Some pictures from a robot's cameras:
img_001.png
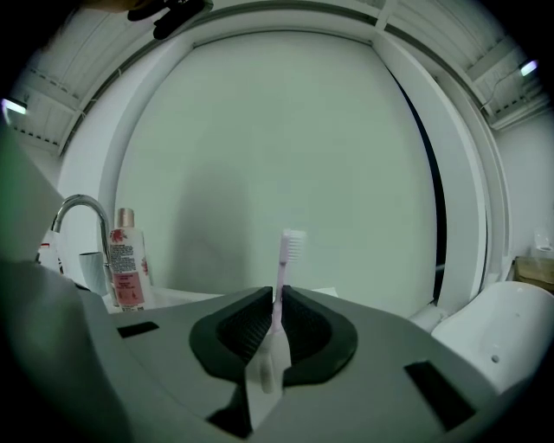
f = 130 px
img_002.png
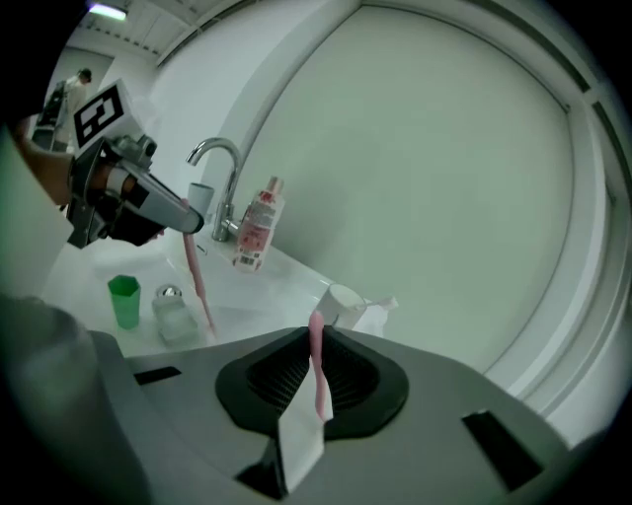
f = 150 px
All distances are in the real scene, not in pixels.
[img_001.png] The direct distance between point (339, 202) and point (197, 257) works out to 38.9 cm.
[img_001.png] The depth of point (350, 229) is 30.7 cm.
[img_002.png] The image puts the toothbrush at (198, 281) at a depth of 14.5 cm.
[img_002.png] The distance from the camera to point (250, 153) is 52.8 cm.
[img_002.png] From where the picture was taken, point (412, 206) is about 39.4 cm away.
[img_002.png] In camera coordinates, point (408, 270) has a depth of 42.4 cm.
